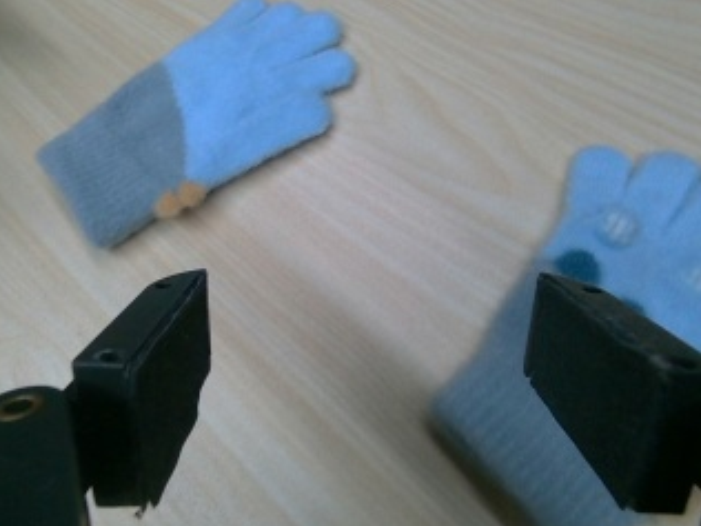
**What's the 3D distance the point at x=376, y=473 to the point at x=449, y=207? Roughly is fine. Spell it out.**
Four inches.

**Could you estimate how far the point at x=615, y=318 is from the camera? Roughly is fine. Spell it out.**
Three inches.

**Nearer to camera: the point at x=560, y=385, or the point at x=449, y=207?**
The point at x=560, y=385.

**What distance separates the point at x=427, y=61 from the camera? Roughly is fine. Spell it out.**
Eight inches.

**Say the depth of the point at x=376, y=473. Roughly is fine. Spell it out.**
Six inches.

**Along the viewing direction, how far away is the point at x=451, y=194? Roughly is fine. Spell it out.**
Seven inches.

